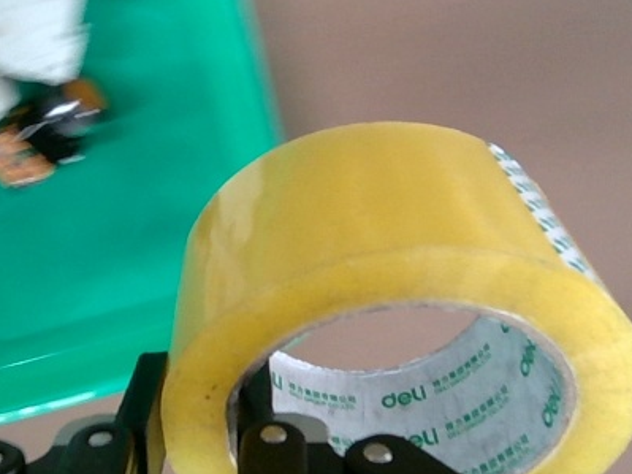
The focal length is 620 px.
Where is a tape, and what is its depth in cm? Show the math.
Pixel: (358, 219)
Edge pixels: (176, 318), (628, 321)
Size in the image = √((628 - 176)² + (321 - 318)²) = 452 px
Real size ≈ 9.4 cm
Depth = focal length × real size / size in the image = 620 × 9.4 / 452 = 12.9 cm
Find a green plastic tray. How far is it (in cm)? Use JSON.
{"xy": [18, 303], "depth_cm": 40.5}
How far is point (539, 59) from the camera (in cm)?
36.8
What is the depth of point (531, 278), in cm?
11.6
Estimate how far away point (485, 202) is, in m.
0.13
